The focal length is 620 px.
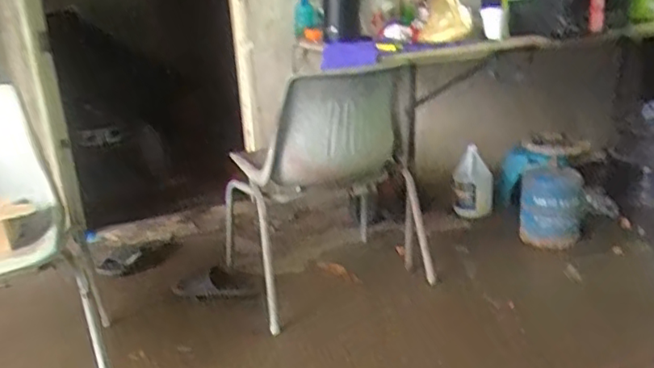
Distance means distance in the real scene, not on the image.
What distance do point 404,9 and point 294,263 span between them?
96.5 centimetres

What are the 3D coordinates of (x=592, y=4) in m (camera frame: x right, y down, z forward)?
(0.740, -0.501, 1.730)

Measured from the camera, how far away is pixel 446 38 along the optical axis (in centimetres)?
195.1

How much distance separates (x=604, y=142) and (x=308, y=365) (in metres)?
1.73

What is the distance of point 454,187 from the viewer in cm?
234.9

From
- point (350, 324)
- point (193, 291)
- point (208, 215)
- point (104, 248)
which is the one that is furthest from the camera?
point (208, 215)

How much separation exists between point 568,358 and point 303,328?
2.322ft

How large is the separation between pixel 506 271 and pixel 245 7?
48.07 inches

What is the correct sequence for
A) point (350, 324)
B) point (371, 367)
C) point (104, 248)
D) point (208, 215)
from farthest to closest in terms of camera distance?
1. point (208, 215)
2. point (104, 248)
3. point (350, 324)
4. point (371, 367)

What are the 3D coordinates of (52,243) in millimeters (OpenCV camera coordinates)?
(-532, 115, 1200)

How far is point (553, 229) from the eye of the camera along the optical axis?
2042 millimetres

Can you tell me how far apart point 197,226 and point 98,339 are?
95.0 cm

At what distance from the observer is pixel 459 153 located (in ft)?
7.59

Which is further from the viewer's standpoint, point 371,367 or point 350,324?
point 350,324

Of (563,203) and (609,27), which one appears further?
(563,203)

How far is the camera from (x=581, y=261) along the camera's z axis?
6.664ft

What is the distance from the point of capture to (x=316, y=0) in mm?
2179

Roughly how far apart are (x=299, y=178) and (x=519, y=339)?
2.383ft

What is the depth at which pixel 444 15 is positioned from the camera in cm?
196.6

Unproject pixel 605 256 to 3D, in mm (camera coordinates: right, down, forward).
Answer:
(906, 235, 2019)

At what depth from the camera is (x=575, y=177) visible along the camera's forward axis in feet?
6.82

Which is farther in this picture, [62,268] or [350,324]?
[62,268]

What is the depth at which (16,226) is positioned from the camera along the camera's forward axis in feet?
4.71
